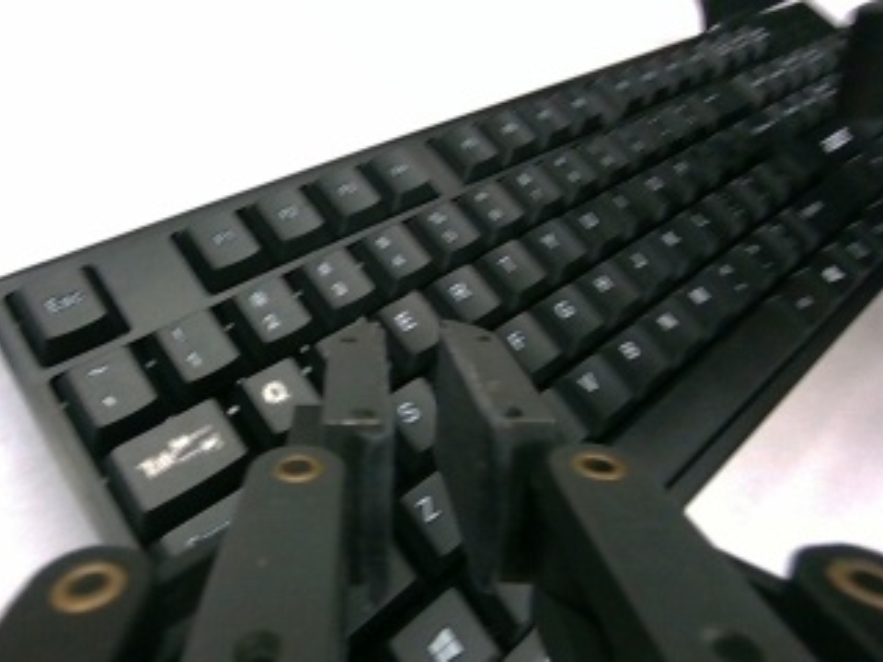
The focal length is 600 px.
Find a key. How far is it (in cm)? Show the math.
Position in the image: (177, 467)
Opposite edges: (121, 501), (236, 436)
Size in the image = √((236 - 121)² + (501 - 436)²) = 132 px
Real size ≈ 2.4 cm
Depth = focal length · real size / size in the image = 600 · 2.4 / 132 = 10.9 cm
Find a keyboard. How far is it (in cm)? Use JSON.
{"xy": [652, 219], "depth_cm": 19.1}
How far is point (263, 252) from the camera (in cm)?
14.3
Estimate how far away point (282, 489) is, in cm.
6.5
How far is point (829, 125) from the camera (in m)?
0.262
